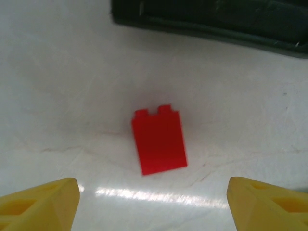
gripper lateral delta to the black bin near (211, 19) ... 3.1 centimetres to the right
Tool tip up/down in camera frame to the black bin near (211, 19) ... Up
